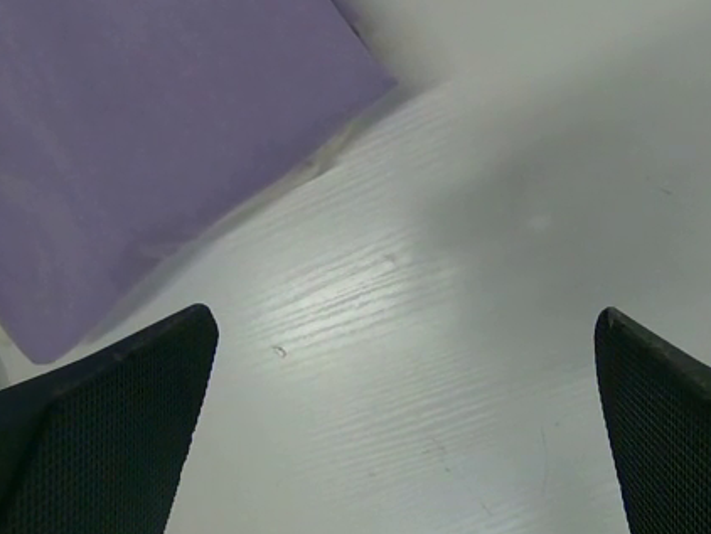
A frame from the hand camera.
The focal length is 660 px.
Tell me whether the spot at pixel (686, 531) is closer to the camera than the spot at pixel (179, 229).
Yes
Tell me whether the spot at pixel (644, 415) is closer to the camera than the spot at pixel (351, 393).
Yes
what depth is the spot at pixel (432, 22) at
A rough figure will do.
0.33 metres from the camera.
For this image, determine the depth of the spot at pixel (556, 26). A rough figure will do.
I'd estimate 0.31 metres.
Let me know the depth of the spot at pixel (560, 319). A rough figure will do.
0.33 metres, roughly.
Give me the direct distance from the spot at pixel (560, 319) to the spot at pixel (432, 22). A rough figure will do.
roughly 0.16 metres
